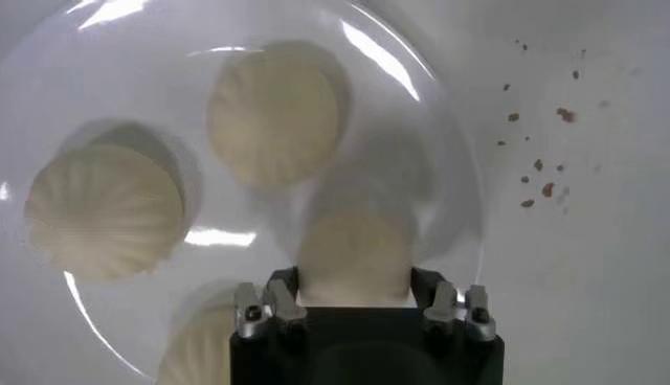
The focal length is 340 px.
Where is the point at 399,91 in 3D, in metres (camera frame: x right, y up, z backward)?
(0.039, 0.066, -0.222)

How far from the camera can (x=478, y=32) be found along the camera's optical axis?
235 mm

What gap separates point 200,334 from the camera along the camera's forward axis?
22.8cm

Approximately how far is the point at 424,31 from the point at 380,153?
3.45 inches

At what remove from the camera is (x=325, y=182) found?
23.3 centimetres

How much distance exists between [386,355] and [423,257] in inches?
4.75

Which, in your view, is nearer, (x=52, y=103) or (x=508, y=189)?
(x=52, y=103)

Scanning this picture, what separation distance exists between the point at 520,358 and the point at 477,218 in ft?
0.401

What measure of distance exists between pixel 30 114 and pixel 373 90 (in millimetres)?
205

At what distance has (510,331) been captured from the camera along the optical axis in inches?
10.22

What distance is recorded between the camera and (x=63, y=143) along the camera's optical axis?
0.208 metres

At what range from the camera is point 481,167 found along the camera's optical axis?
0.245 m

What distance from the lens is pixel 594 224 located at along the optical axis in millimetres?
256

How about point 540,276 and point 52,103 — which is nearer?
point 52,103

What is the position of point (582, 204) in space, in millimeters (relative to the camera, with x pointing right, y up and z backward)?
(182, -8, -254)

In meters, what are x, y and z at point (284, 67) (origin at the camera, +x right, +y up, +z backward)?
(-0.033, 0.077, -0.209)

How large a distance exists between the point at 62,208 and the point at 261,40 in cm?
14.5

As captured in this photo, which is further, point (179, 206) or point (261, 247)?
point (261, 247)

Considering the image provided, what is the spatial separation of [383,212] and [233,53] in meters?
0.142

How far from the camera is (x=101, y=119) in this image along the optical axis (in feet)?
0.691

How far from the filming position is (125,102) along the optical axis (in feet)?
0.693
